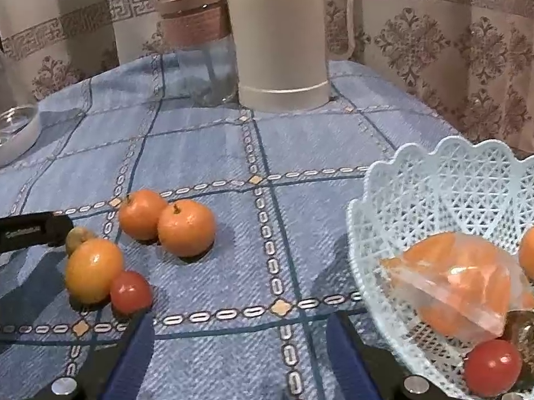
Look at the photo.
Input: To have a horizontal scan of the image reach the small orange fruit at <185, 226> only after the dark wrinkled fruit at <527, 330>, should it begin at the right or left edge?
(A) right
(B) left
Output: (A) right
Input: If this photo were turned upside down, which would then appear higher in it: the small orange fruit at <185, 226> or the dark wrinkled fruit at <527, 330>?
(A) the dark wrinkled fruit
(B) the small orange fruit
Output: (A) the dark wrinkled fruit
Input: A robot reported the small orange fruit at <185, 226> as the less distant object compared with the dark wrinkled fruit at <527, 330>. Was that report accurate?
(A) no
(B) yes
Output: (A) no
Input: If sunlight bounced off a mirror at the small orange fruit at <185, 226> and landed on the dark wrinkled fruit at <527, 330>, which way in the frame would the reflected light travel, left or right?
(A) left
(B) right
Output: (B) right
